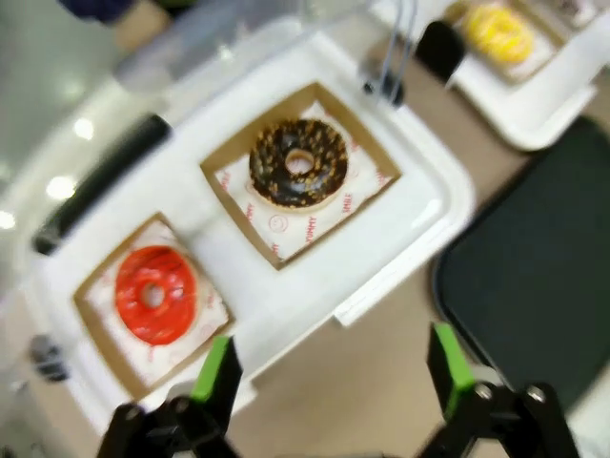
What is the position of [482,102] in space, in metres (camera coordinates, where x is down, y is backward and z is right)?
(-0.141, -0.318, 0.190)

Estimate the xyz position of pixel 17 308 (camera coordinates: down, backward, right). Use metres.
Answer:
(0.099, -0.338, -0.382)

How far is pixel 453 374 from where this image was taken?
0.340 ft

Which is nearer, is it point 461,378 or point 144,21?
point 461,378

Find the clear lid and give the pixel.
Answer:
(57,142)

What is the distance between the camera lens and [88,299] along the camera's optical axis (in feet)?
1.043

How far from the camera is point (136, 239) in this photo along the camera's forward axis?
31.5 centimetres

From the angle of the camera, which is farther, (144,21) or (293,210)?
(144,21)

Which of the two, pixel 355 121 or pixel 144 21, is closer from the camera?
pixel 355 121

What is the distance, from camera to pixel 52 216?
0.131 meters

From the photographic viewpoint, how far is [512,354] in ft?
0.983

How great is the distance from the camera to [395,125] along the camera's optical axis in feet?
1.053

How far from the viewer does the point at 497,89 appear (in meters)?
0.333

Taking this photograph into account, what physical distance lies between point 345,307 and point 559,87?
394 millimetres

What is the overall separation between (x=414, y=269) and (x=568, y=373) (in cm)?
24.2

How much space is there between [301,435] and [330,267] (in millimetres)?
169

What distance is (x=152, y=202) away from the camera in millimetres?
342

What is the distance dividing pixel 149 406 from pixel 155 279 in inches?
5.54
